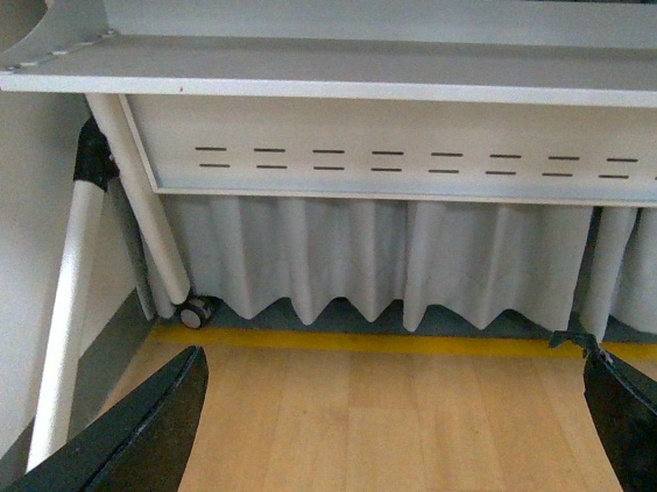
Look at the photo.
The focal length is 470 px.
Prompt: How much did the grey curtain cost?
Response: I can't tell what the curtain cost from a photo.

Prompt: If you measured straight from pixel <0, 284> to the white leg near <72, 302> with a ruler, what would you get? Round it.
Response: 0.10 m.

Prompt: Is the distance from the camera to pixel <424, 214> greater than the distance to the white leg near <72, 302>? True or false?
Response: True.

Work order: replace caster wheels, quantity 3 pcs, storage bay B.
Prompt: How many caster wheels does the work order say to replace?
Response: The work order says to replace 3 pcs.

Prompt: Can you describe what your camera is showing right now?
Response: I'm looking at the underside of a white or light grey piece of furniture, with slanted white legs on the left and a panel with rows of slots. Behind it hangs a pale grey curtain, and the floor is light wood with a yellow stripe running across it. Dark gripper fingers show at the lower left and right edges.

